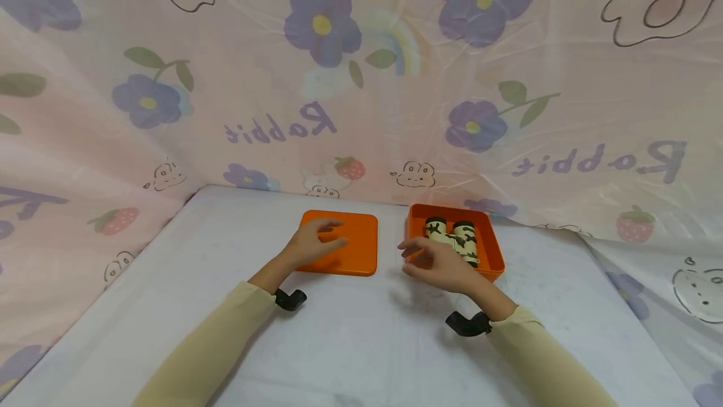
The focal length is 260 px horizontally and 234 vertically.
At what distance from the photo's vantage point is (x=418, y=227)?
62.9 centimetres

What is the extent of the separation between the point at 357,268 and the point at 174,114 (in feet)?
1.65

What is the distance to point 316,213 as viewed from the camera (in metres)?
0.66

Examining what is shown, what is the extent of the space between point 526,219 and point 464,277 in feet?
1.26

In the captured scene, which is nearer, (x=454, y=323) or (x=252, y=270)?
(x=454, y=323)

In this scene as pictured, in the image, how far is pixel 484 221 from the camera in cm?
60.5

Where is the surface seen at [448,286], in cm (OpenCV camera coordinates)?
(13.0, 13.6, 38.6)

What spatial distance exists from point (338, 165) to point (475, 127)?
0.972 feet

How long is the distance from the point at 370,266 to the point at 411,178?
0.24 meters

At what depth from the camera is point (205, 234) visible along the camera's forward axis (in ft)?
1.94

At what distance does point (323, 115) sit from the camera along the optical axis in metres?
0.51

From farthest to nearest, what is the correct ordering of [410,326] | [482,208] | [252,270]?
[482,208], [252,270], [410,326]

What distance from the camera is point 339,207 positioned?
705 millimetres

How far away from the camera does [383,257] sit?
0.59 metres

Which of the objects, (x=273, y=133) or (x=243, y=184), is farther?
(x=243, y=184)

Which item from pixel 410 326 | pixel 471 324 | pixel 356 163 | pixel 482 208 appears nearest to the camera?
pixel 471 324

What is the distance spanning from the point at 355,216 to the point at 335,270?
0.16 m

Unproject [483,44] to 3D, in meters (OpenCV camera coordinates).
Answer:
(0.177, -0.251, 0.377)

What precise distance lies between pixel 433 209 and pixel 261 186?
0.45 meters

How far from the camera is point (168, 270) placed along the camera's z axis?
51.2 cm

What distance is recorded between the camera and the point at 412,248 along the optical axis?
1.536ft

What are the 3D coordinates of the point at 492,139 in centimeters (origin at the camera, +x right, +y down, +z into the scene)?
(24.4, -12.9, 48.5)

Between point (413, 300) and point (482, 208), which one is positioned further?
point (482, 208)
